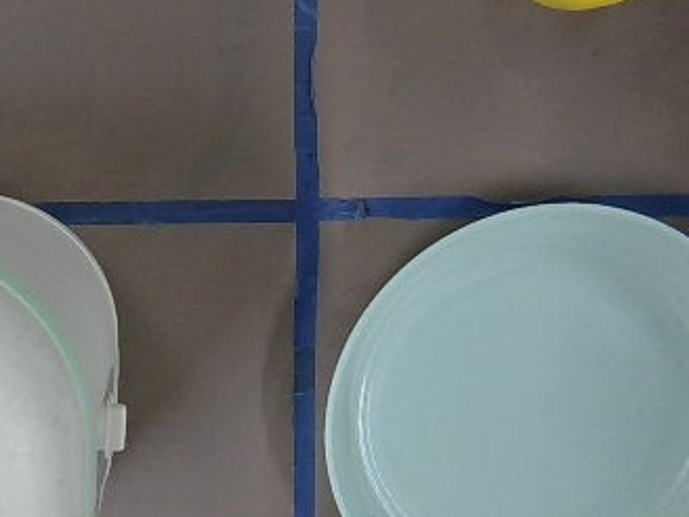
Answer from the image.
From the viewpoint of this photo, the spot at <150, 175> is 417 millimetres away.
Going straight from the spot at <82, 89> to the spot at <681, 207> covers 268 millimetres.
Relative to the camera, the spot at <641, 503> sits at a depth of 466 millimetres.
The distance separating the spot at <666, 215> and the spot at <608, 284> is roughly 42 millimetres.
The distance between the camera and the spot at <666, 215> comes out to 449 millimetres.
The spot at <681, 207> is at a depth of 448 millimetres.
